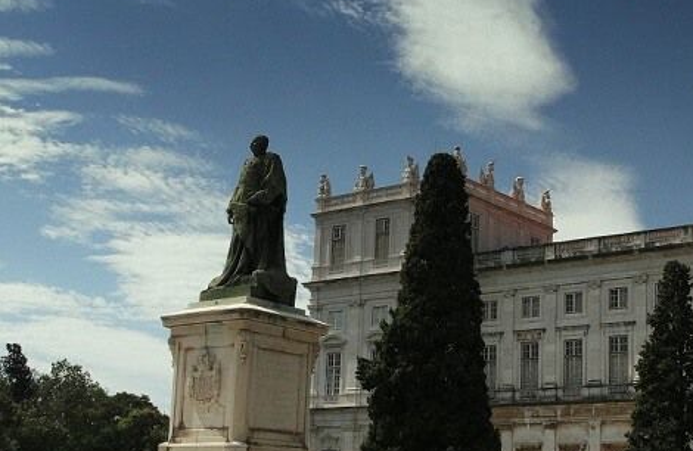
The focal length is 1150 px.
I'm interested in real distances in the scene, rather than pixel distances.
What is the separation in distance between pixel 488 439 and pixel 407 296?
21.1 ft

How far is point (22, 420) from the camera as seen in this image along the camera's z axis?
81.5 meters

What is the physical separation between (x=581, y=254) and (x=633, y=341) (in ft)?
20.5

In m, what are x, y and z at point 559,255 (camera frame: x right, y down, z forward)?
(12.92, 1.82, 69.26)

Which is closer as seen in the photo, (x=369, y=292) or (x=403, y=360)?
(x=403, y=360)

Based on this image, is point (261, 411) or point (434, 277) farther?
point (434, 277)

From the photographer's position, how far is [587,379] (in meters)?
66.7

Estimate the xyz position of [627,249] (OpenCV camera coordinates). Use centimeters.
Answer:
(1640, 139, 6627)

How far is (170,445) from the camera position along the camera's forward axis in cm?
1827

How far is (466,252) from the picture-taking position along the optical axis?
45.8 m

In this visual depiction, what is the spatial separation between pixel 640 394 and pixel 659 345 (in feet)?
7.89

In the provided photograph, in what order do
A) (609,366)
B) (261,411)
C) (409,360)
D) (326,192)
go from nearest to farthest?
(261,411), (409,360), (609,366), (326,192)

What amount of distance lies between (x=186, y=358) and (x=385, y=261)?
185ft

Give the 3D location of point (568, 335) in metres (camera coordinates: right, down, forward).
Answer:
(13.31, 6.59, 68.29)

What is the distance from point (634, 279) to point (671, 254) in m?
2.65

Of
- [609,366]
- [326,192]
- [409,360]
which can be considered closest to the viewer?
[409,360]

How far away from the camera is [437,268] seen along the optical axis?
4509cm

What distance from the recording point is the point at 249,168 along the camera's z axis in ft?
66.5

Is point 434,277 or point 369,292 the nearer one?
point 434,277

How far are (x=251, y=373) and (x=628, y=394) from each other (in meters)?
49.6

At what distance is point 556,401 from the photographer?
66773 mm

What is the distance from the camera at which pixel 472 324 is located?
148 ft

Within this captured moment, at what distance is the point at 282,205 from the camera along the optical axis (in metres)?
20.3
